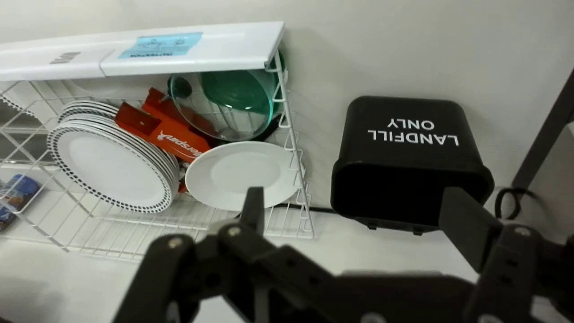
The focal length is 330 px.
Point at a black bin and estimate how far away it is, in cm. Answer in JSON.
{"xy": [406, 112], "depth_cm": 46.9}
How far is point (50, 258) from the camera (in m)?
0.772
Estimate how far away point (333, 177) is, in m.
0.431
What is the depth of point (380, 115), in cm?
46.7
